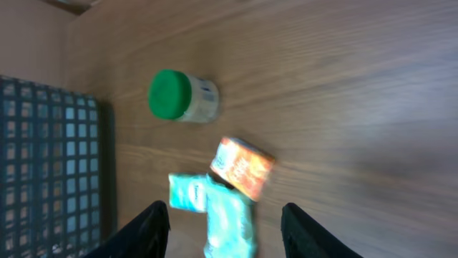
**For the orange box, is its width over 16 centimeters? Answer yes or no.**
No.

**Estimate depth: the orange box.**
~29.2 centimeters.

